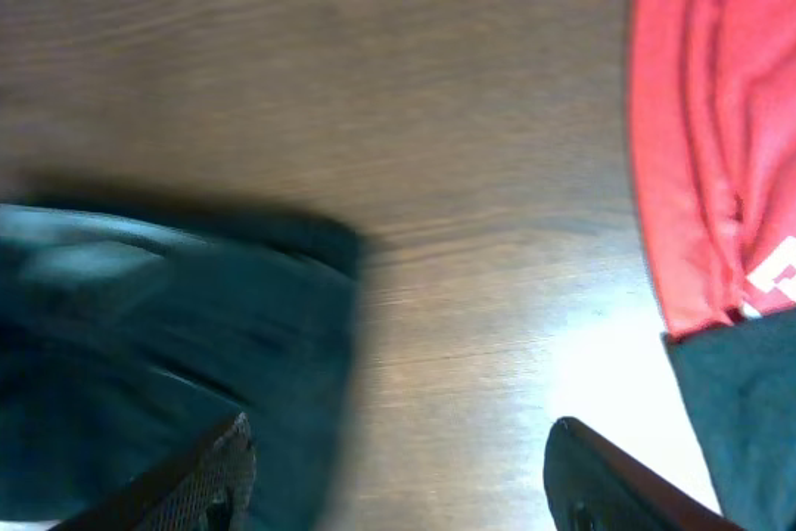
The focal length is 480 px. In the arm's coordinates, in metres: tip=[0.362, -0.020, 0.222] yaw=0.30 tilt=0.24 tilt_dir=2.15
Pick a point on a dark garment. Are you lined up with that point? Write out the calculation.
Dark garment: at (126, 329)
Going straight down, the gripper lands at: (423, 248)
Offset right in the image: about -0.207 m
Offset up in the image: about -0.058 m
Image right, in the arm's axes = (cos(yaw), sin(yaw)) = (cos(0.30), sin(0.30)) = (0.955, 0.296)
Image up, in the arm's axes = (-sin(yaw), cos(yaw)) = (-0.296, 0.955)
Move = offset right * image right + offset up * image up = -0.207 * (0.955, 0.296) + (-0.058) * (-0.296, 0.955) = (-0.181, -0.117) m
Goal = tip + move = (0.362, -0.020) + (-0.181, -0.117) = (0.181, -0.137) m
Distance to move = sqrt((-0.181)^2 + (-0.117)^2) = 0.216 m
Lined up (within 0.02 m)? 0.216 >= 0.02, so no
